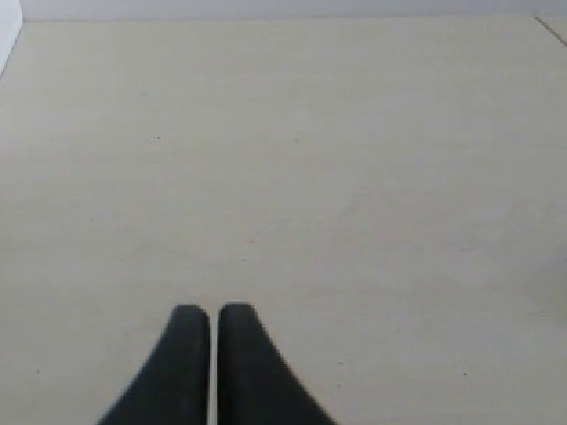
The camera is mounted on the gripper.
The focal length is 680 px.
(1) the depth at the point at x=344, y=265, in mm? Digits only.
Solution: 396
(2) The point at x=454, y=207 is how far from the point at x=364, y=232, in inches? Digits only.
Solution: 2.6
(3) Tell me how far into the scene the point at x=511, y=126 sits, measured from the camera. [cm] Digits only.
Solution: 53.1
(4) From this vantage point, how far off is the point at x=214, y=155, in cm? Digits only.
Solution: 47.8
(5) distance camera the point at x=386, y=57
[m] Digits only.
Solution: 0.616
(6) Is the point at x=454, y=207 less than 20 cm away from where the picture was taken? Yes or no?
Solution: no
